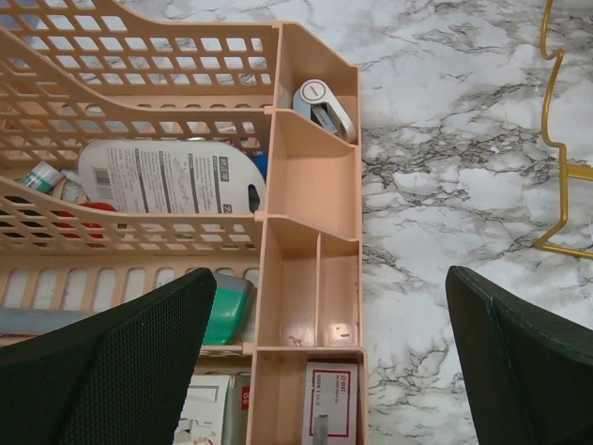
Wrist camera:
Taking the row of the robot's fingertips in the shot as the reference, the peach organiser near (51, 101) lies above it.
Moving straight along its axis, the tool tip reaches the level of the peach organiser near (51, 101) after 6.4 inches.
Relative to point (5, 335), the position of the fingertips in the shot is higher.
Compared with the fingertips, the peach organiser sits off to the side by 7.7 inches left.
